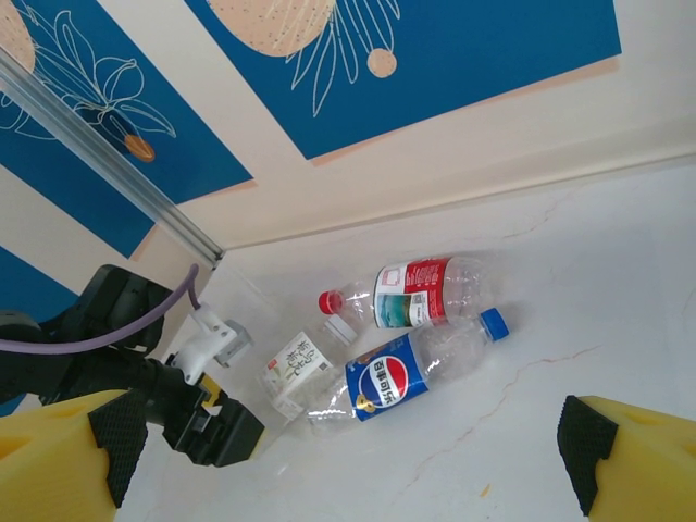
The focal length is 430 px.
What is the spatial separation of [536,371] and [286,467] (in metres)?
0.285

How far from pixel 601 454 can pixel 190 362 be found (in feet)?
1.373

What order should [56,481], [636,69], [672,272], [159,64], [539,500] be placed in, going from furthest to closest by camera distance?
1. [159,64]
2. [636,69]
3. [672,272]
4. [539,500]
5. [56,481]

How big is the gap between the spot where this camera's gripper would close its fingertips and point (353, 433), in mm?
389

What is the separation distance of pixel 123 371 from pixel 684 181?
1.880ft

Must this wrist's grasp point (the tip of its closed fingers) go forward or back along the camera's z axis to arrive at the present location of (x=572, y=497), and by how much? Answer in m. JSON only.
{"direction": "forward", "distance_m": 0.220}

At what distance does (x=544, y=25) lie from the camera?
412mm

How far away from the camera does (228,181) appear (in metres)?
0.761

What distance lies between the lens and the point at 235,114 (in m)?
0.631

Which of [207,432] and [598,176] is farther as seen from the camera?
[598,176]

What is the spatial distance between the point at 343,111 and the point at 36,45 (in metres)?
0.496

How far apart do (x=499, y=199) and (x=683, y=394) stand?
304mm

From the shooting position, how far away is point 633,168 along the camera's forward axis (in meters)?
0.478

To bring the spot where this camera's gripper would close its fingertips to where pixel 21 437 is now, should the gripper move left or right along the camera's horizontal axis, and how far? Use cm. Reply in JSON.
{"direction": "left", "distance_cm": 5.6}

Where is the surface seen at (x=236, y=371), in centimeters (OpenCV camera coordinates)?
(-16.2, 16.3, 63.1)

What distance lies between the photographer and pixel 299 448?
0.478m

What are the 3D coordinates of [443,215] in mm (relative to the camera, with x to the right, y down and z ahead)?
(136, -63, 598)

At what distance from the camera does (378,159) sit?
2.005ft

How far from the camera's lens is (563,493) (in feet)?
1.046

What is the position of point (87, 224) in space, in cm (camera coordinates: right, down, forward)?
(-47.2, -6.7, 77.4)

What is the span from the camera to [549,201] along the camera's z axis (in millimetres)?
509

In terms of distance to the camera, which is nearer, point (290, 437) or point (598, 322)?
point (598, 322)

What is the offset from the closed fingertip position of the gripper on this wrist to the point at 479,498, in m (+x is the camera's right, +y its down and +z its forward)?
(0.108, 0.161, 0.254)

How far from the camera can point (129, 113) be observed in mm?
705

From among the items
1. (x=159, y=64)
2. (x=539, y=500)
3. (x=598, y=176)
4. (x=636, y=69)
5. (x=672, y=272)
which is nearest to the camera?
(x=539, y=500)

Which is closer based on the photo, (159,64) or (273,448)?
(273,448)
